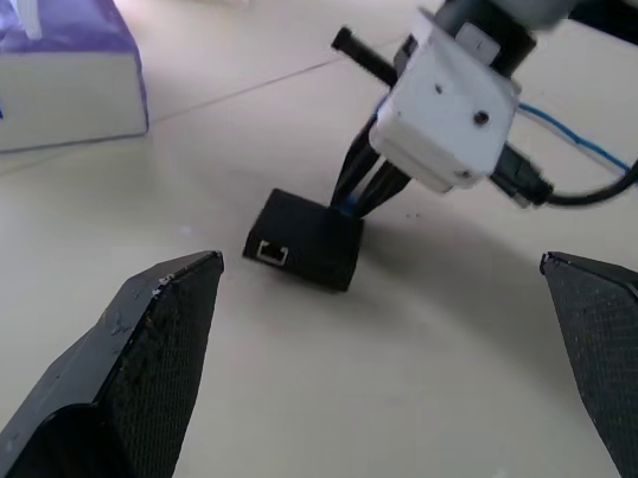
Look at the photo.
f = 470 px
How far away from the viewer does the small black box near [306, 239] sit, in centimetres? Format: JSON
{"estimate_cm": 23.4}
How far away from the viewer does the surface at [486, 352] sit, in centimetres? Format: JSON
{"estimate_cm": 21.3}
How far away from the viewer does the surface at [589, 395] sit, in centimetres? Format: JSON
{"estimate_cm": 8.0}
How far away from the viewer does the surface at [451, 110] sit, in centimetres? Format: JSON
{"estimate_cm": 16.6}
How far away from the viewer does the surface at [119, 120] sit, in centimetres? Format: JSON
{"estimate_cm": 28.4}
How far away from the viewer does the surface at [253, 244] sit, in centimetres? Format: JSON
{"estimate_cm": 22.9}
